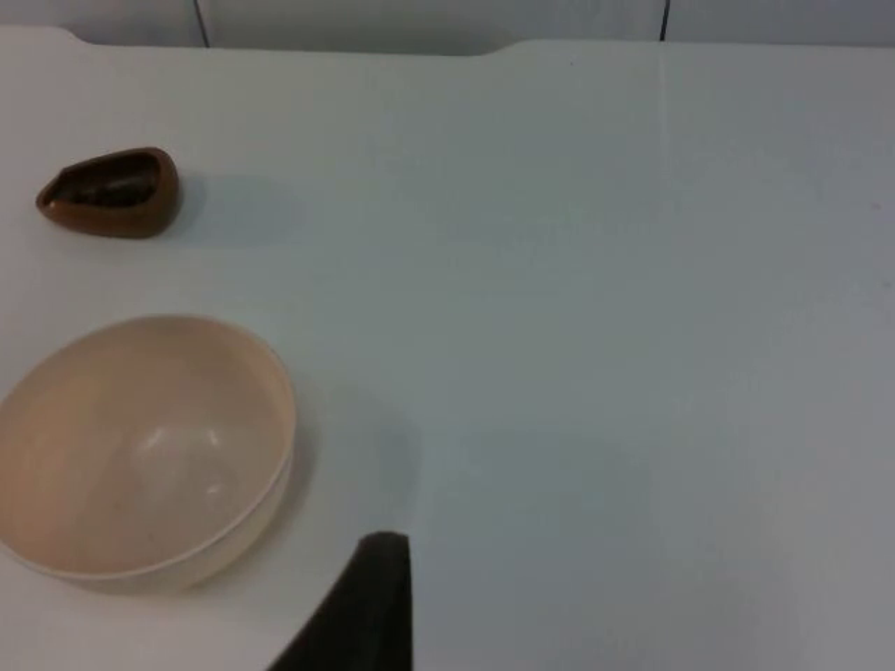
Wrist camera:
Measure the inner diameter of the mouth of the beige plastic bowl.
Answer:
Around 13.9 centimeters.
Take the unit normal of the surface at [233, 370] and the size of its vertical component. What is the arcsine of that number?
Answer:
Around 16°.
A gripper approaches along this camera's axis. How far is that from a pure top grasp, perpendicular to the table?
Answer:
Around 42°.
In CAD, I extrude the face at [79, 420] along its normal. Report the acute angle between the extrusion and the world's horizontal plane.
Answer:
Around 22°.
